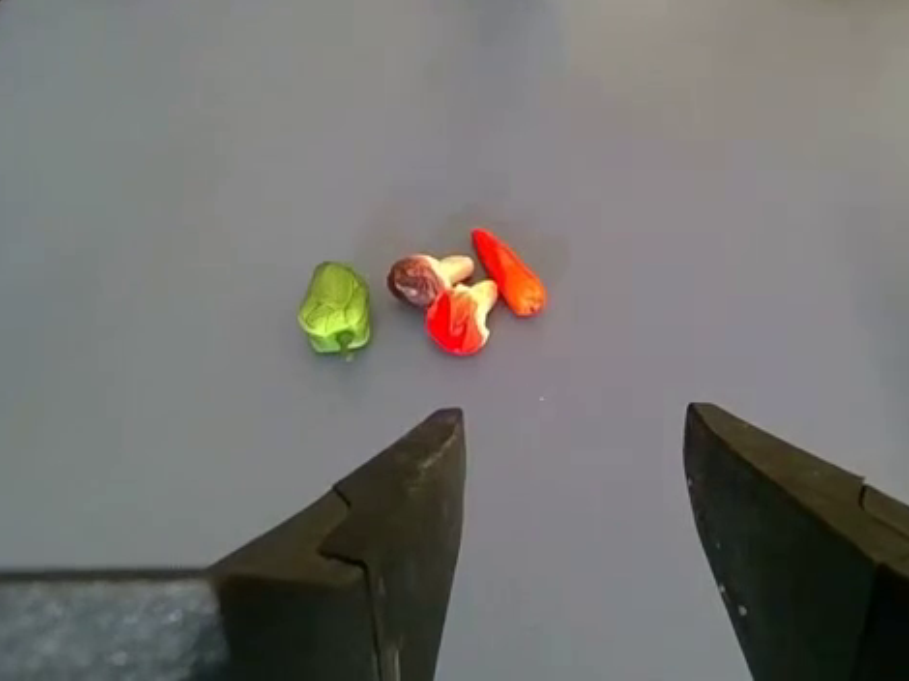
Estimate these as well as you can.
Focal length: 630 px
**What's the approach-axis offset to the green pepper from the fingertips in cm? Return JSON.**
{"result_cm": 13.4}

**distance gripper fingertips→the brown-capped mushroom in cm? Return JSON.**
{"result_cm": 15.4}

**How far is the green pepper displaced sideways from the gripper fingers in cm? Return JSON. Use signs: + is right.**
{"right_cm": -7.7}

